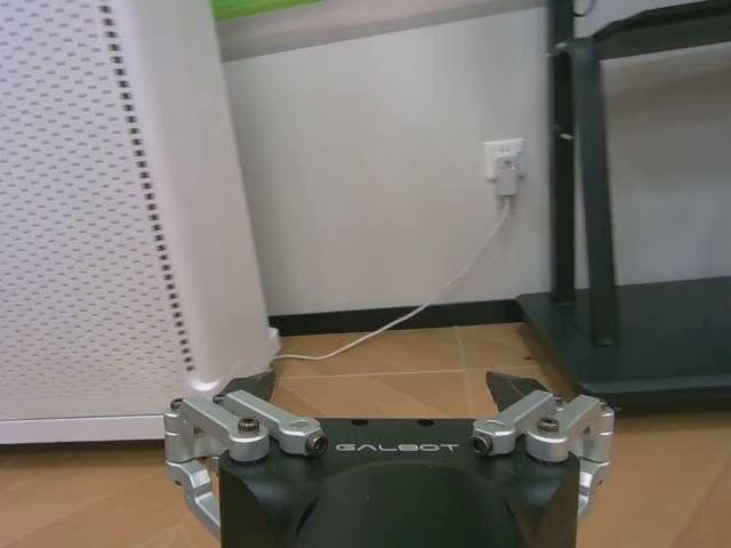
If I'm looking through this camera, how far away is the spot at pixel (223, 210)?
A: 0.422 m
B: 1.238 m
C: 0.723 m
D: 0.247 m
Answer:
C
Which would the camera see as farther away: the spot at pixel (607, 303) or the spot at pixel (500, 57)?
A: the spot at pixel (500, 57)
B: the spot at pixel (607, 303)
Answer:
A
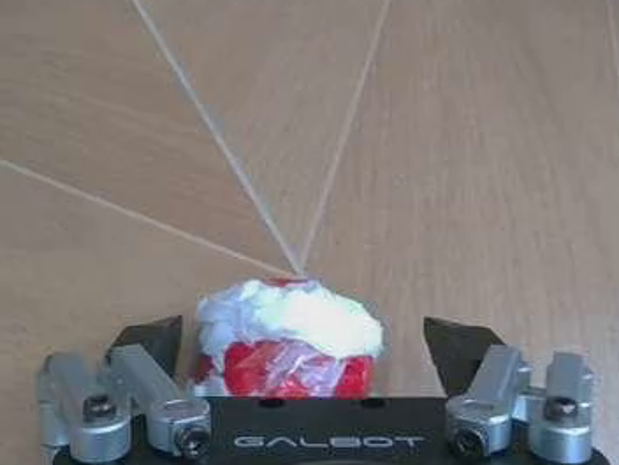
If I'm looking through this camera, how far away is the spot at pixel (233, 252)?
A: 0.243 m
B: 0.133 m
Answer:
A
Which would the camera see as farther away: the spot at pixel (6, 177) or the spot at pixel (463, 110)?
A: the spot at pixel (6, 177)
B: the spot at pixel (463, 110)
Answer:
B
